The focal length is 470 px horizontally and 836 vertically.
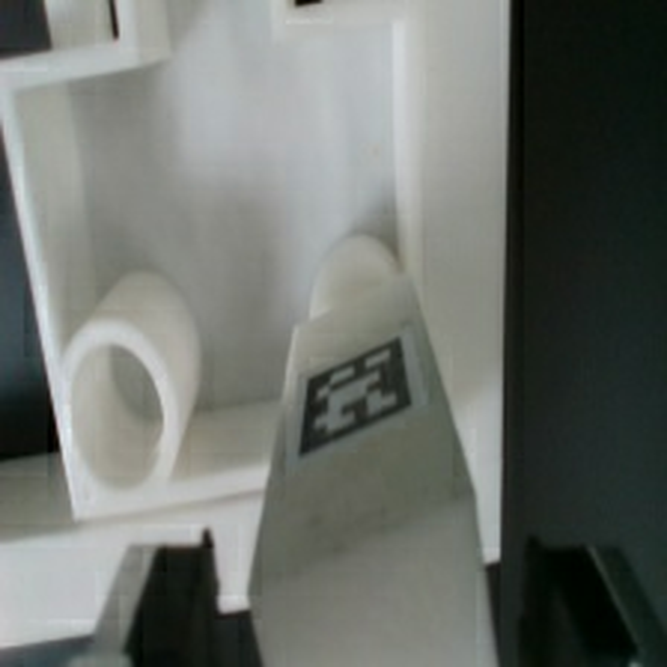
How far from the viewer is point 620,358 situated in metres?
0.179

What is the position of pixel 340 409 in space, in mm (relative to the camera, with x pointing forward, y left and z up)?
(98, -1, -10)

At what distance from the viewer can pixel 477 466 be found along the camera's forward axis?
0.478 feet

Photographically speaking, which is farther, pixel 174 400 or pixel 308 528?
pixel 174 400

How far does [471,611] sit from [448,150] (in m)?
0.077

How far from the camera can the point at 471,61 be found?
124 millimetres

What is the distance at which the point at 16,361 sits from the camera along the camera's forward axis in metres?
0.173

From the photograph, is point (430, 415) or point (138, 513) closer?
point (430, 415)

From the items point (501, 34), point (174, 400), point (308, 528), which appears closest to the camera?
point (308, 528)

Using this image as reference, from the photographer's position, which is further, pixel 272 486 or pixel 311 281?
pixel 311 281

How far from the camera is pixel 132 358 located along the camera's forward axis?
0.175 metres

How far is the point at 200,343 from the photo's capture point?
0.574 ft

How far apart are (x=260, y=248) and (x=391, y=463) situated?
0.327 ft

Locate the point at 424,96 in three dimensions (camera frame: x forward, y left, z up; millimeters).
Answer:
(127, -23, 35)

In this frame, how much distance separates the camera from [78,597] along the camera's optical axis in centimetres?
15.9

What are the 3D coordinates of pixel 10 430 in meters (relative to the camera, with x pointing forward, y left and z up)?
(0.177, 0.123, -0.022)

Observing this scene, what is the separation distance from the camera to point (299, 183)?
6.42 inches

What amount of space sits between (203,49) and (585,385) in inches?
6.08

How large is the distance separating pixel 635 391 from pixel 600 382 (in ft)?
0.048

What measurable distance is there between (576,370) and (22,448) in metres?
0.211

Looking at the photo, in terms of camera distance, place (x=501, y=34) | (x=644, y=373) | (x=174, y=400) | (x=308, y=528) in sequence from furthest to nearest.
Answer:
(x=644, y=373) → (x=174, y=400) → (x=501, y=34) → (x=308, y=528)

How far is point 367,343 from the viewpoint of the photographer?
11.3 cm

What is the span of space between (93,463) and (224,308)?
0.052 meters
